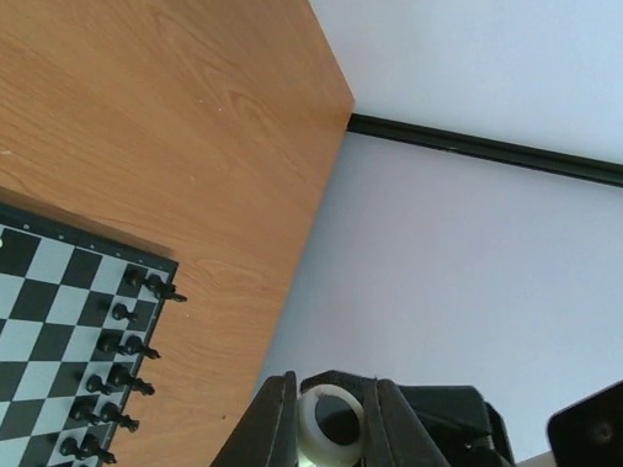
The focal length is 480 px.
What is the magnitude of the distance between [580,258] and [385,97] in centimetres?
44.1

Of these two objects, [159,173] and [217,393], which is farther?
[217,393]

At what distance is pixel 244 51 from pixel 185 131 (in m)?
0.132

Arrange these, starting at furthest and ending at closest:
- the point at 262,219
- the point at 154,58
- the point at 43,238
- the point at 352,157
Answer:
1. the point at 352,157
2. the point at 262,219
3. the point at 154,58
4. the point at 43,238

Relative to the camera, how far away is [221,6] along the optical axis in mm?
508

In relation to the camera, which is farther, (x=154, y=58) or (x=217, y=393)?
(x=217, y=393)

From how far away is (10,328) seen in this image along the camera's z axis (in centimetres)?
36.1

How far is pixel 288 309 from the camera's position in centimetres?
93.8

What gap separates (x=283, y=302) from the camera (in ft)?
2.820

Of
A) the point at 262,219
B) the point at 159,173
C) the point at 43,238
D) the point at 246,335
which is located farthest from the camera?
the point at 246,335

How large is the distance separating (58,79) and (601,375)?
32.76 inches

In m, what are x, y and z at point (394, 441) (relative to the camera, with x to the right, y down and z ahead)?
(0.011, 0.028, 0.064)

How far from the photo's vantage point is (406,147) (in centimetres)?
95.9

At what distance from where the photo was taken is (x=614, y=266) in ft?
2.573

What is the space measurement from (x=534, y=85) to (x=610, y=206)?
290mm

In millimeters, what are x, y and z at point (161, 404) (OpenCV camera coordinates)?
(-182, 209, 593)

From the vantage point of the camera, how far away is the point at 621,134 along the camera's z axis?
72.3 cm

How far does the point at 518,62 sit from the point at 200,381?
2.015 feet

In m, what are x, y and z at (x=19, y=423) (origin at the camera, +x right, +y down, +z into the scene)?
(-0.233, 0.151, 0.389)

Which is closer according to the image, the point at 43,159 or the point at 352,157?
the point at 43,159

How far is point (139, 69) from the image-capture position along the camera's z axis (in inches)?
16.97

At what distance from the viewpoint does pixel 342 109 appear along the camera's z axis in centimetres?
88.2

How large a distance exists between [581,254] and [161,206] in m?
0.691
